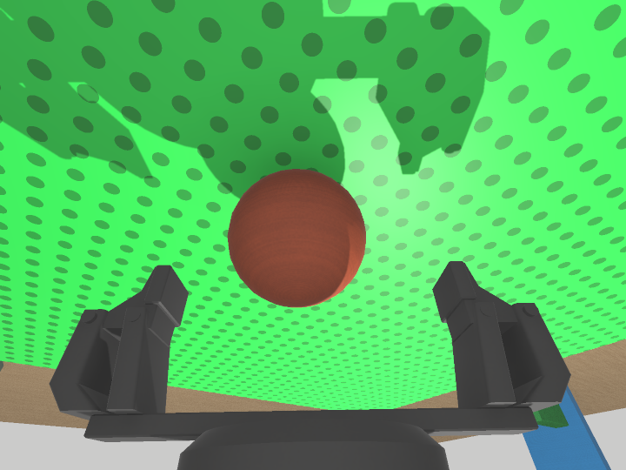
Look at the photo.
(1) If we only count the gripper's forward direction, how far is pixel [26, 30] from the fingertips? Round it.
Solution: 5 cm
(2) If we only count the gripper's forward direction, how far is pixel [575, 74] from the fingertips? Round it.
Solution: 5 cm
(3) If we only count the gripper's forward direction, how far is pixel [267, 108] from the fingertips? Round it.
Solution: 5 cm
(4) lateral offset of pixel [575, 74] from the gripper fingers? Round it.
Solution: 9 cm to the right
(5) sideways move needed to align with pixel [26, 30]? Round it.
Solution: 9 cm to the left
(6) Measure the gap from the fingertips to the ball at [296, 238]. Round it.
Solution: 3 cm
